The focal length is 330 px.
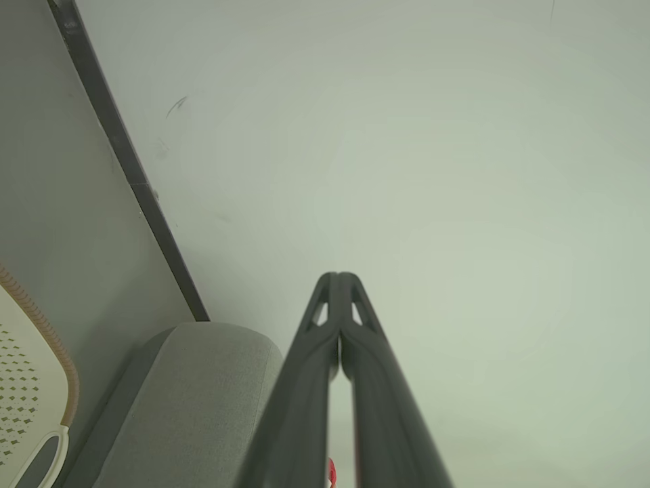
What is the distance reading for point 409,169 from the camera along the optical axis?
41.7 centimetres

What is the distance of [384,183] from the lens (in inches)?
16.93

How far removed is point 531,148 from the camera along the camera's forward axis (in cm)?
38.3

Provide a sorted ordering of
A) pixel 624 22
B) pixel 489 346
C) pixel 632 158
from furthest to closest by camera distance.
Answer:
pixel 489 346, pixel 632 158, pixel 624 22

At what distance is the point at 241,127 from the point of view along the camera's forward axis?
0.439 meters

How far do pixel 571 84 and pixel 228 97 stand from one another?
16.03 inches

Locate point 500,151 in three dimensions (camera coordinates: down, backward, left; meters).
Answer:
(-0.114, -0.390, -0.215)

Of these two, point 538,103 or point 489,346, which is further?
point 489,346

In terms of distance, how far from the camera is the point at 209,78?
42.4cm

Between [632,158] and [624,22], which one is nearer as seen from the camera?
[624,22]

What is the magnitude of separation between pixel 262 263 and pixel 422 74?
36.4 cm

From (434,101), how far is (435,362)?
46.9 cm

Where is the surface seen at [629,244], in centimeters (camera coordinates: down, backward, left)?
(-0.1, -42.9, -43.6)

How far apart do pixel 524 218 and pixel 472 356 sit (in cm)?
29.6

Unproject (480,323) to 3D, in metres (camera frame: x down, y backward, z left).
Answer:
(0.134, -0.526, -0.261)

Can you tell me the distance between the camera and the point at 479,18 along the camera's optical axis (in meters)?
0.342

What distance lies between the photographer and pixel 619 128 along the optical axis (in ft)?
1.188

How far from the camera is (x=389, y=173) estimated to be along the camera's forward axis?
16.67 inches

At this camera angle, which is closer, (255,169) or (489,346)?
(255,169)

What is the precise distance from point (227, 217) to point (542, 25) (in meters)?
0.470

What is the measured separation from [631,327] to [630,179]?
293 mm

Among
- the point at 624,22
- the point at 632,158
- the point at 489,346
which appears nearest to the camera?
the point at 624,22

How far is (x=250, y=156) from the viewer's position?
0.456 m
